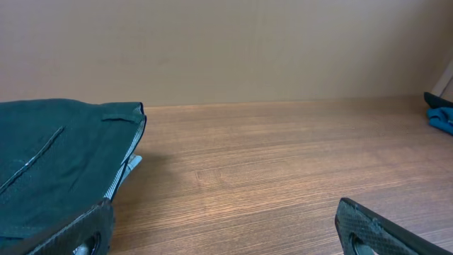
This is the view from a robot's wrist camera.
Query: How far left or right of the fingertips is the black fabric at pixel [65, 144]? Answer in cm. Roughly is fine.
Result: 19 to the left
Query: By how much should the gripper move forward to bring its tips level with the black fabric at pixel [65, 144]? Answer in cm. Roughly is fine.
Result: 16
